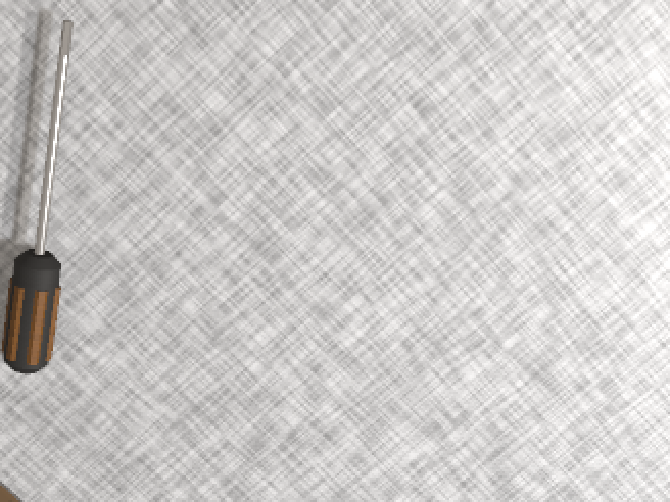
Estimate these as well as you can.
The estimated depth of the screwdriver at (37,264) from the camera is 38 cm.
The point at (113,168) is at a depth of 39 cm.
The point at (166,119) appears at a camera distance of 38 cm.
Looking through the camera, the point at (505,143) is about 40 cm away.
